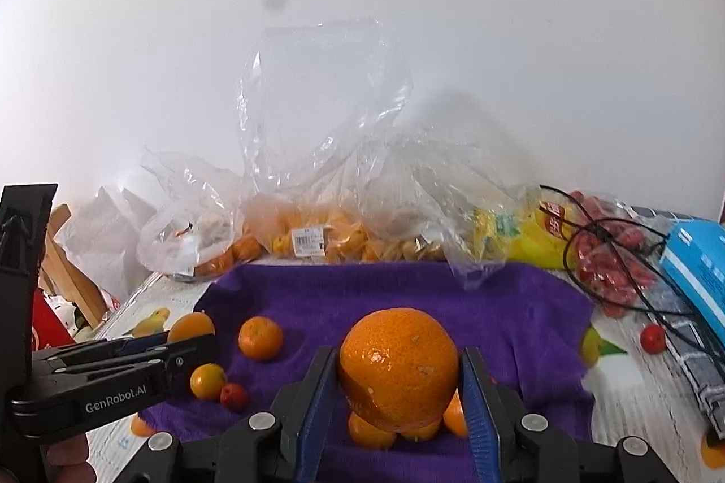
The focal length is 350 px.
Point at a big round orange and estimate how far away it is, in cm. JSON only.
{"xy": [398, 369], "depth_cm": 10.2}
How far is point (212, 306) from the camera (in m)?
0.328
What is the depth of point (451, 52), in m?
0.371
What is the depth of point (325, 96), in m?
0.309
